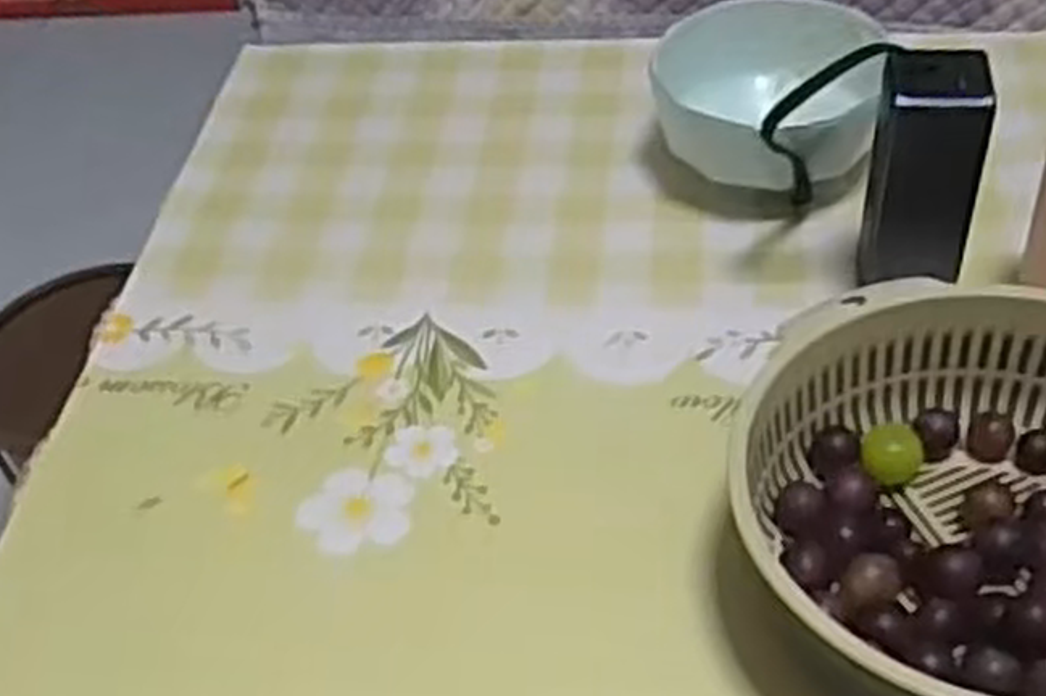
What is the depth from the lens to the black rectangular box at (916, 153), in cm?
63.0
